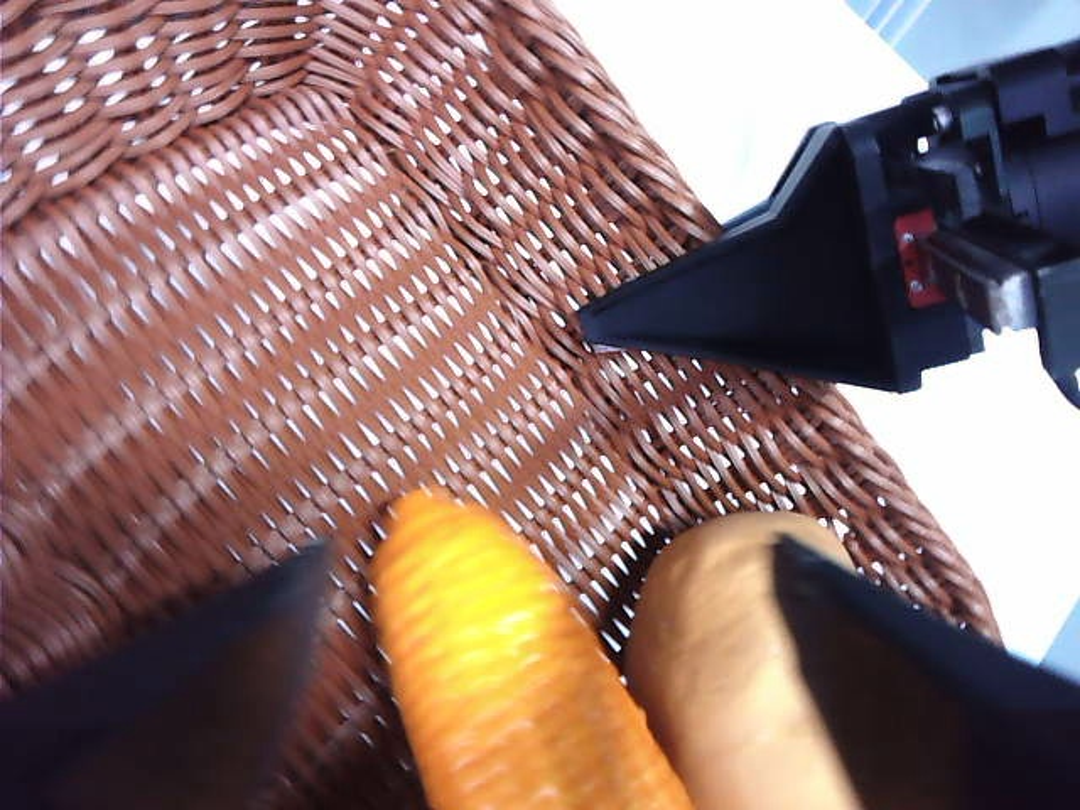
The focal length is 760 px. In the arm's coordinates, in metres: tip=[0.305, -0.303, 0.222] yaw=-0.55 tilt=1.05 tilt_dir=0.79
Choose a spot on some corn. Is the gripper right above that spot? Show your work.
Corn: at (508, 660)
Going straight down, the gripper lands at: (464, 659)
Offset right in the picture ≈ 0.010 m
Offset up in the picture ≈ 0.001 m
Picture right, in the arm's axes = (cos(yaw), sin(yaw)) = (cos(-0.55), sin(-0.55)) = (0.853, -0.523)
Picture up, in the arm's axes = (-sin(yaw), cos(yaw)) = (0.523, 0.853)
Move = offset right × picture right + offset up × picture up = 0.010 × (0.853, -0.523) + 0.001 × (0.523, 0.853) = (0.009, -0.004) m
Target = tip + move = (0.305, -0.303) + (0.009, -0.004) = (0.314, -0.307) m
Length of the move = √(0.009² + (-0.004)²) = 0.010 m
Lined up (within 0.02 m)? 0.010 < 0.02, so yes
